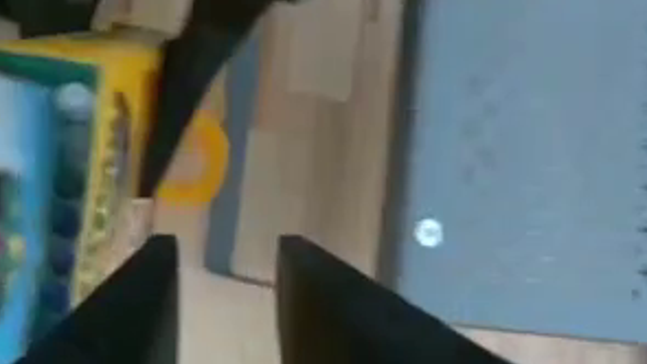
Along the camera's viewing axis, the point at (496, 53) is 267 millimeters out.
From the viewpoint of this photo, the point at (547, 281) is 274 millimeters away.
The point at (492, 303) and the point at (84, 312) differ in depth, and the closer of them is the point at (84, 312).
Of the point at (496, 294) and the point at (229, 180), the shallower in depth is the point at (496, 294).
